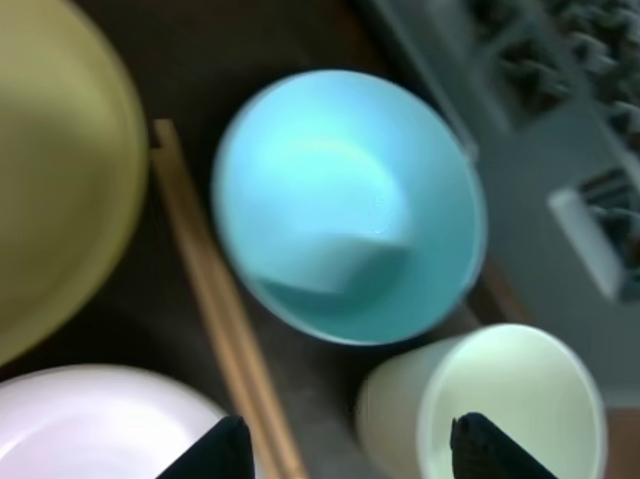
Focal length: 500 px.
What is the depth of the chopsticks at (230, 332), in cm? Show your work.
Physical size: about 1.7 cm
Endpoints: (212, 340), (249, 326)
Size in pixels = sqrt((249 - 212)^2 + (340 - 326)^2) = 40 px
Depth = focal length * physical size / size in pixels = 500 * 1.7 / 40 = 21.2 cm
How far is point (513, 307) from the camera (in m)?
0.282
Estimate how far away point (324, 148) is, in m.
0.251
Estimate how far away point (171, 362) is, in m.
0.211
